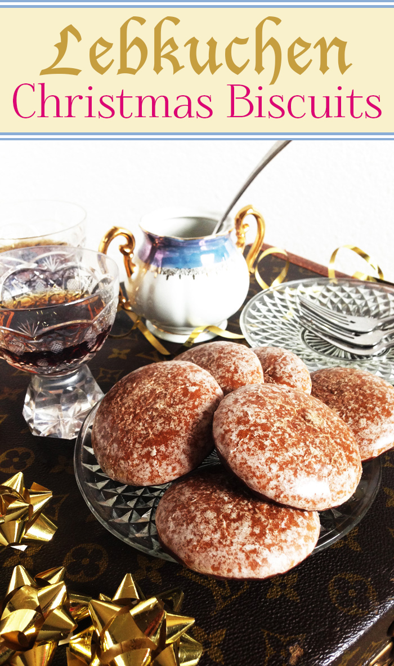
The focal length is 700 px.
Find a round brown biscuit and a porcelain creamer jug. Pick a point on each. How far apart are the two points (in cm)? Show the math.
Round brown biscuit: at (232, 529), depth ~ 32.8 cm
Porcelain creamer jug: at (188, 270), depth ~ 49.6 cm
Offset in the image plane ~ 13.9 cm
Depth offset = 49.6 - 32.8 = 16.8 cm
Distance = sqrt(offset in the image plane**2 + depth offset**2) = sqrt(13.9**2 + 16.8**2) = 21.8 cm
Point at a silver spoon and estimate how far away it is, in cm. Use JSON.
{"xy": [252, 177], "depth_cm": 53.4}
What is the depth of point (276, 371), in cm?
40.8
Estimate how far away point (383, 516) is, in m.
0.39
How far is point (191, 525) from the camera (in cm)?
33.2
